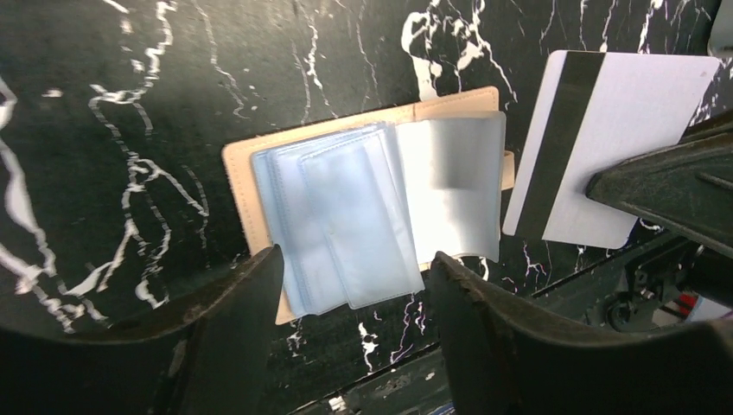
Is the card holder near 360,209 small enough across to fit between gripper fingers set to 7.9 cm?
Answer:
Yes
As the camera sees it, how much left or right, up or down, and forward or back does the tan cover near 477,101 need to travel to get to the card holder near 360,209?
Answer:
6.8 cm to the left, 6.2 cm down, 1.4 cm back
